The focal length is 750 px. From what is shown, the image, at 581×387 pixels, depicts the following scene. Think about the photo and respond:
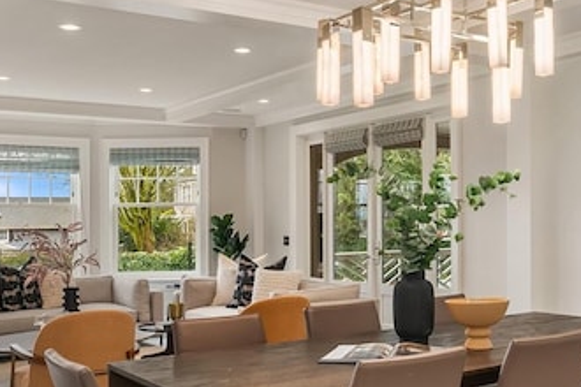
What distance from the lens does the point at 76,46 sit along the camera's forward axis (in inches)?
233

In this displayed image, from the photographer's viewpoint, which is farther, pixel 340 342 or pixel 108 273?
pixel 108 273

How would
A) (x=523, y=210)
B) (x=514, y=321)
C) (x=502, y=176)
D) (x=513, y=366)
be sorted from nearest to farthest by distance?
(x=513, y=366)
(x=502, y=176)
(x=514, y=321)
(x=523, y=210)

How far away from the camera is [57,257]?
585cm

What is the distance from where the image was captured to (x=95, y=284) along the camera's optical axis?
26.4ft

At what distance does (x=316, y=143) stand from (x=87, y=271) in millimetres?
3008

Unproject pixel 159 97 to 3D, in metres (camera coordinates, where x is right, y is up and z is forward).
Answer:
(-1.35, 0.99, 8.14)

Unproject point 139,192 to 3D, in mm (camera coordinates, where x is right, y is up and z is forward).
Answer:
(-1799, -6, 9316)

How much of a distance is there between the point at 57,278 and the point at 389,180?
530 cm

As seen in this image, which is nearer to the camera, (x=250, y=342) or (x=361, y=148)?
(x=250, y=342)

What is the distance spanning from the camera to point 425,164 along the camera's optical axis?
269 inches

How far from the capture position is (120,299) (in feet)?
26.0

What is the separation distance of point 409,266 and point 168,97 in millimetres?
5577

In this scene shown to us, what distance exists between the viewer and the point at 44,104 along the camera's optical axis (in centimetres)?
830

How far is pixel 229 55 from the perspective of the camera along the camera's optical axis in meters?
6.14

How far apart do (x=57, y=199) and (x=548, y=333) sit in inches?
273

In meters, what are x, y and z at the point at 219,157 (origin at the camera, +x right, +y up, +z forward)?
(-0.86, 0.43, 9.41)

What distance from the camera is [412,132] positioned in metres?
6.99

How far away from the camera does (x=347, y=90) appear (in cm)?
717

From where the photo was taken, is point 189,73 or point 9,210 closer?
point 189,73

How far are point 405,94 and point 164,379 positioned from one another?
16.4 feet

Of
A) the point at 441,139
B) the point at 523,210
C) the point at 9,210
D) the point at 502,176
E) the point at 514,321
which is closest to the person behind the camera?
the point at 502,176

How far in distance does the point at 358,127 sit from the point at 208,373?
18.0ft
